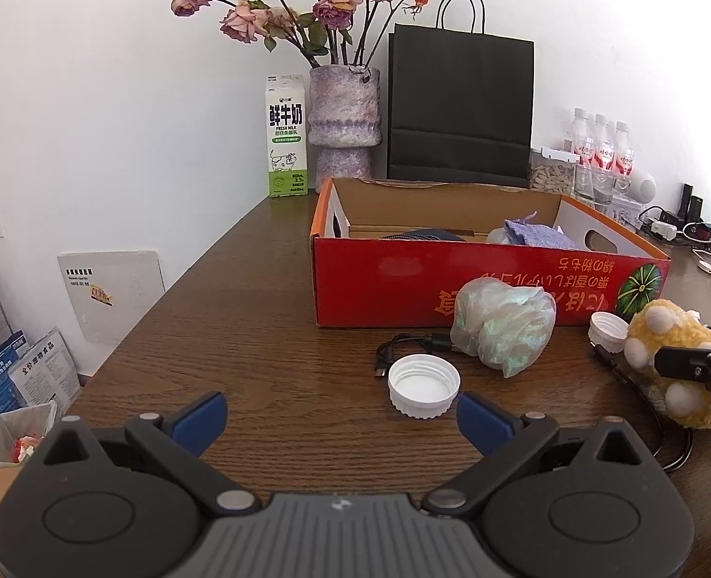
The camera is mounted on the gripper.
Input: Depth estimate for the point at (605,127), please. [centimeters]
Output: I'd say 59.2 cm.
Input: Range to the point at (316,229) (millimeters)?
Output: It's roughly 244 mm from the lens.
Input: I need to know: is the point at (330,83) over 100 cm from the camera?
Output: Nope
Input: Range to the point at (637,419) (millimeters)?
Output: It's about 174 mm away.
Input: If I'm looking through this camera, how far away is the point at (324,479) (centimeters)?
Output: It's roughly 15.5 cm from the lens.
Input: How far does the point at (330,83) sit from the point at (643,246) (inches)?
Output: Best guess: 20.4 in.
